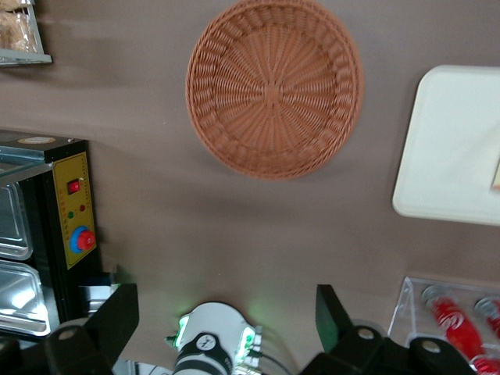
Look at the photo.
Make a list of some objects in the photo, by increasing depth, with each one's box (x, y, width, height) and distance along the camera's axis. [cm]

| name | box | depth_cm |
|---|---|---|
| red soda bottle | [422, 285, 78, 90] | 51.3 |
| gray metal rack | [0, 5, 52, 61] | 51.9 |
| round wicker basket | [186, 0, 177, 180] | 53.5 |
| white cutting board | [393, 66, 107, 159] | 53.9 |
| clear plastic bin | [388, 277, 112, 79] | 65.7 |

